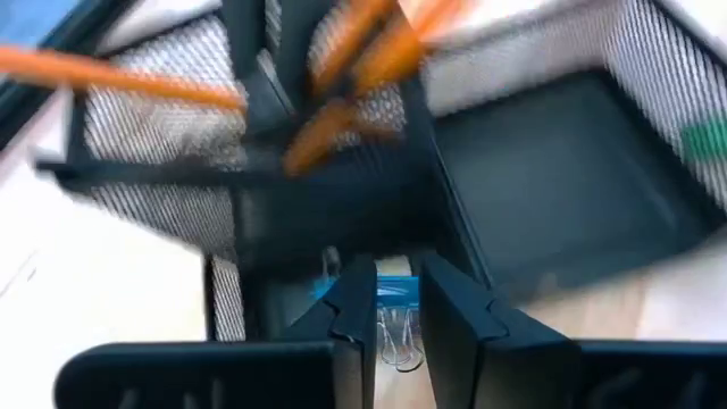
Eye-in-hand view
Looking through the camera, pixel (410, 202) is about 0.151 meters away.
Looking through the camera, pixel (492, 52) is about 0.204 meters away.
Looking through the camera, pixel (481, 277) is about 0.144 meters away.
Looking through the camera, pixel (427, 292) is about 0.088 meters away.
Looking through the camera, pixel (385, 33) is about 0.119 meters away.
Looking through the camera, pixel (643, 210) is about 0.150 meters away.
